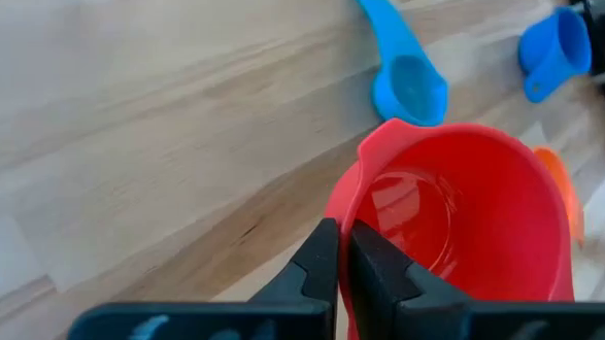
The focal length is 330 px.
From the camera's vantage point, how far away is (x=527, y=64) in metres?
0.38

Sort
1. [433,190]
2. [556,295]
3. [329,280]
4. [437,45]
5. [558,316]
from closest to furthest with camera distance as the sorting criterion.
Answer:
[558,316], [329,280], [556,295], [433,190], [437,45]

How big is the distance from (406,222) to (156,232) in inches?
5.28

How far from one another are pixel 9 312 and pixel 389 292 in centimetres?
18.1

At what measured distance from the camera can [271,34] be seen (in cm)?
23.8

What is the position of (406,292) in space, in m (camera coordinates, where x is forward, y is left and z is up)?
(0.060, -0.019, -0.022)

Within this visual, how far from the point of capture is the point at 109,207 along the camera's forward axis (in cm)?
17.7

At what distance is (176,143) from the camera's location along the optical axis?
0.20 m

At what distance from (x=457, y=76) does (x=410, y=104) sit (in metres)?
0.09

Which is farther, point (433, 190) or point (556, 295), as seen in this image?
point (433, 190)

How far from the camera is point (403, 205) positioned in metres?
0.13

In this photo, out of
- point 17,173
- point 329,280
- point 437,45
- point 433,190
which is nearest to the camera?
point 329,280

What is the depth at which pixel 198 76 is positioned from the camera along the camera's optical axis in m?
0.21

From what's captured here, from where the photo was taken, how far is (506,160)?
4.39 inches

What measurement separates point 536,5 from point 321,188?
421 millimetres

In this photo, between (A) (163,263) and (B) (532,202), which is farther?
(A) (163,263)

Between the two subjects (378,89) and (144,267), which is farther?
(378,89)

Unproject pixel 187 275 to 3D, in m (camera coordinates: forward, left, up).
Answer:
(0.189, 0.065, -0.060)

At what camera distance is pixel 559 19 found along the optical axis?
36.6cm

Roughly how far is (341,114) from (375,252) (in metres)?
0.19

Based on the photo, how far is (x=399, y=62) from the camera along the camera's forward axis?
260mm

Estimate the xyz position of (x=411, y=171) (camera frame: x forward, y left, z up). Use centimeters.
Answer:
(13.2, -4.4, -0.1)

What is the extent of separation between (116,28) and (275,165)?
12.1 centimetres
